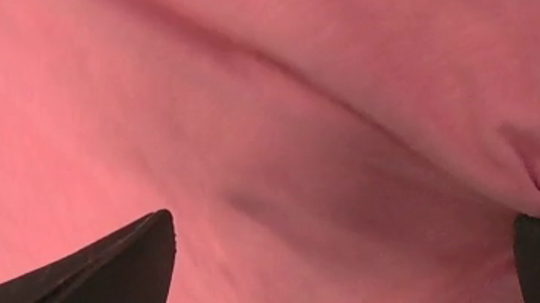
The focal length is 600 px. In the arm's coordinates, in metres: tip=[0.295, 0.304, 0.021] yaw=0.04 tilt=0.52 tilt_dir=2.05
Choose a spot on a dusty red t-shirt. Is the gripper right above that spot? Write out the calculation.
Dusty red t-shirt: pixel (353, 24)
Where the gripper would land: (353, 208)
Gap right in the picture ~ 0.001 m
Gap up in the picture ~ 0.049 m
Picture right, in the arm's axes = (cos(yaw), sin(yaw)) = (cos(0.04), sin(0.04)) = (0.999, 0.040)
Picture up, in the arm's axes = (-sin(yaw), cos(yaw)) = (-0.040, 0.999)
Move = gap right * picture right + gap up * picture up = 0.001 * (0.999, 0.040) + 0.049 * (-0.040, 0.999) = (-0.001, 0.049) m
Target = tip + move = (0.295, 0.304) + (-0.001, 0.049) = (0.294, 0.353) m
Length of the move = sqrt((-0.001)**2 + 0.049**2) = 0.049 m
Lined up (within 0.02 m)? 0.049 >= 0.02, so no
